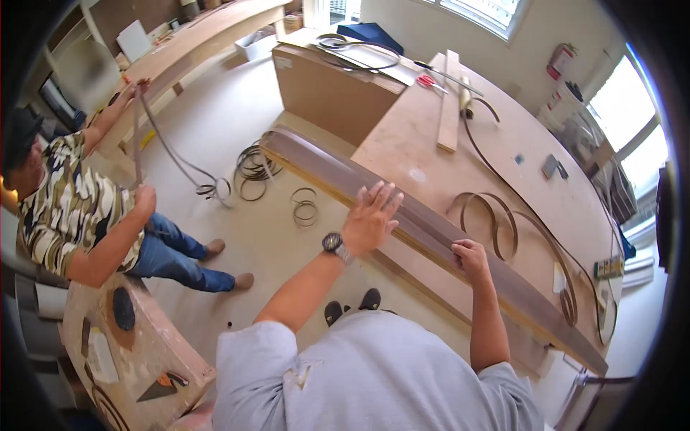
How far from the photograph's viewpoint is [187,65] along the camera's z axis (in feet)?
3.874

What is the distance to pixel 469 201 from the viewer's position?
2.069 feet

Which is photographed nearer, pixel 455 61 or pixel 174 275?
pixel 174 275

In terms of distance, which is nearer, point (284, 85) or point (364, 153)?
point (364, 153)

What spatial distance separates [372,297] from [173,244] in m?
1.230

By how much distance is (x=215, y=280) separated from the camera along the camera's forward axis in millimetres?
1069

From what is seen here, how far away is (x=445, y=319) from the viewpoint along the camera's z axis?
105.2 cm

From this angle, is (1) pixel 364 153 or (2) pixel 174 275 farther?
(2) pixel 174 275

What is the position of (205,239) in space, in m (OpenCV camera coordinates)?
(-1.008, 0.167, 1.482)

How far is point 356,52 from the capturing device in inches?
42.98

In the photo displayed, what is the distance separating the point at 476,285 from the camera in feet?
1.304

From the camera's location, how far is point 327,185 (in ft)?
1.958

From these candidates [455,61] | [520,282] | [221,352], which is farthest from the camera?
[455,61]

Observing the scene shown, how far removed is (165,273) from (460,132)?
1.393 m

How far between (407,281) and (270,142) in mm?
1091

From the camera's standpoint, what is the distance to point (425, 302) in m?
1.205

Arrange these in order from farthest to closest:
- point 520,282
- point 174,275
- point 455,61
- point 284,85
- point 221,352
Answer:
1. point 284,85
2. point 455,61
3. point 174,275
4. point 520,282
5. point 221,352

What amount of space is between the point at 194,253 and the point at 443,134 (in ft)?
5.074

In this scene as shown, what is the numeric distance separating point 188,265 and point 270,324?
80.6 cm

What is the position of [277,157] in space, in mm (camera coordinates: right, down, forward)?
(-174, -176, 614)

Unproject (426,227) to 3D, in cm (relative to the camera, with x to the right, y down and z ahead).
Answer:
(22.3, 2.4, 51.9)

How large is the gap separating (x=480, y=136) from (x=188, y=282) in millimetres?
1521

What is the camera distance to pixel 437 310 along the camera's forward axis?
113.3cm
